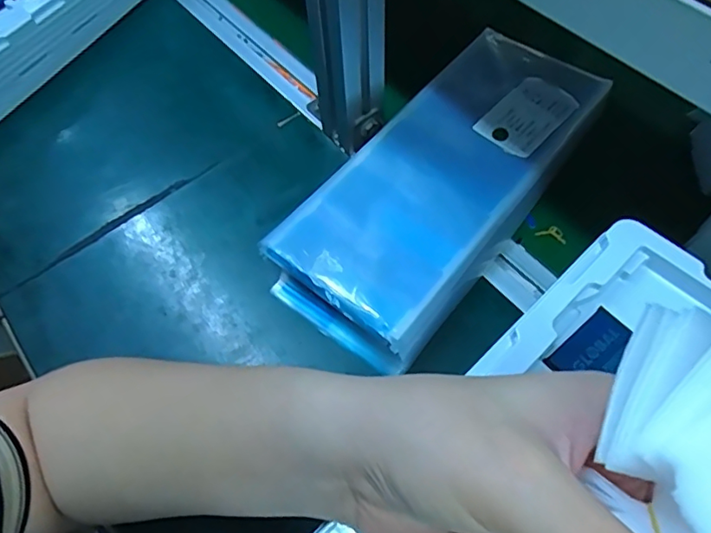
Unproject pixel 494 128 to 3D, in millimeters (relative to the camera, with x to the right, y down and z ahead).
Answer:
(111, -110, 429)

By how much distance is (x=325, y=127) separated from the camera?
1.566 feet

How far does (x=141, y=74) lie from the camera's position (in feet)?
1.846

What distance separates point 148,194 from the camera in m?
0.464

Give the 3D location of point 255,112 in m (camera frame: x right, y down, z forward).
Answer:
(-0.094, -0.144, 0.505)

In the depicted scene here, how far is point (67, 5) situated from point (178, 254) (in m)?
0.299

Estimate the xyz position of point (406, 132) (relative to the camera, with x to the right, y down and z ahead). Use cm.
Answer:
(4.1, -10.6, 42.8)

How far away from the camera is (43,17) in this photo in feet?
1.669

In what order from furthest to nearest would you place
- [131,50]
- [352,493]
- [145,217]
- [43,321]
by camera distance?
[131,50] > [145,217] > [43,321] > [352,493]

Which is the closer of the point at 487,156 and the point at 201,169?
the point at 487,156

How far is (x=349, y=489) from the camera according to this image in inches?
6.92

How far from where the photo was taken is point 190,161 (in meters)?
0.484

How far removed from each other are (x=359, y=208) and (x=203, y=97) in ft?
0.768

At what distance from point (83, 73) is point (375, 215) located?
375mm

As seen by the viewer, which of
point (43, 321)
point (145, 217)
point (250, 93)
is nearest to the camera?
point (43, 321)

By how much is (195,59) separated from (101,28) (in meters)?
0.106

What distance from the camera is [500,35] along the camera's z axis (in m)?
0.488

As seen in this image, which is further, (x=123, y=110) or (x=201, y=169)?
(x=123, y=110)

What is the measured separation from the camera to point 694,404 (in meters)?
0.117

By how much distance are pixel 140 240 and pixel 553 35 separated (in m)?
0.414

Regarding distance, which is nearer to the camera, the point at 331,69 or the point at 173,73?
the point at 331,69

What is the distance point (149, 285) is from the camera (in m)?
0.416

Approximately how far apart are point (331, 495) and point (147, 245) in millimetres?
311
